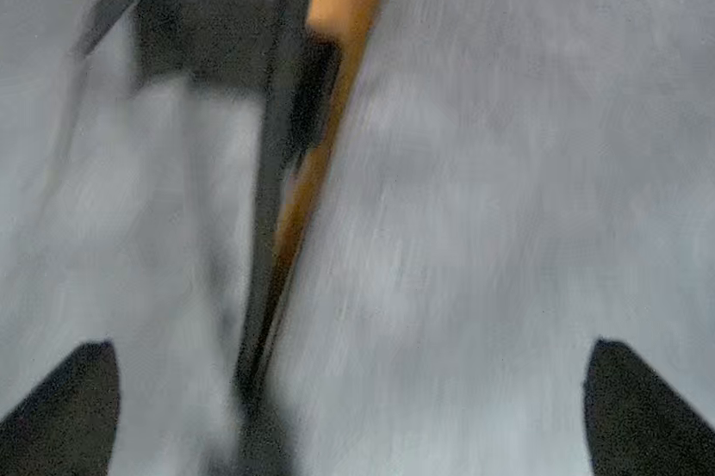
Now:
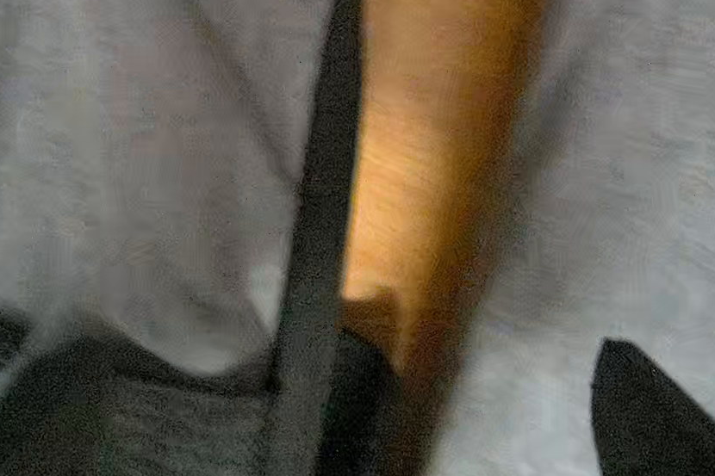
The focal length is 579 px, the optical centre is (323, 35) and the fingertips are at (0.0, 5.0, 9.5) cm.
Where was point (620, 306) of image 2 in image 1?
out of view
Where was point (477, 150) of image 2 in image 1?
out of view
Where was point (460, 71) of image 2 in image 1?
out of view
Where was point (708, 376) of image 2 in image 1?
[497, 17]
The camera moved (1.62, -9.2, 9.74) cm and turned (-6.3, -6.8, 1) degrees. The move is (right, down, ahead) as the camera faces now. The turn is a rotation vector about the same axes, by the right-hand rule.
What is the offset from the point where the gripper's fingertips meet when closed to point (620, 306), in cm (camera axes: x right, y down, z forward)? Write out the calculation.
Match in image 1: out of view, so can't triangulate
Estimated depth ≈ 11.1 cm
Right of the camera ≈ 5.7 cm
Down from the camera ≈ 4.9 cm
From the fingertips = (right, down, depth) - fingertips = (5.7, 4.9, 11.1) - (0.0, 5.0, 9.5) = (5.7, -0.1, 1.6) cm
Is that point where the fingertips would close? no
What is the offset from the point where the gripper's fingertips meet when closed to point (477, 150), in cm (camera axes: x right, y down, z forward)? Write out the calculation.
Match in image 1: out of view, so can't triangulate
Estimated depth ≈ 14.3 cm
Right of the camera = (x - centre x) * depth / focal length = (477 - 323) * 14.3 / 579 = 3.8 cm
Down from the camera = (y - centre y) * depth / focal length = (150 - 35) * 14.3 / 579 = 2.8 cm
From the fingertips = (right, down, depth) - fingertips = (3.8, 2.8, 14.3) - (0.0, 5.0, 9.5) = (3.8, -2.2, 4.8) cm
Is that point where the fingertips would close? no
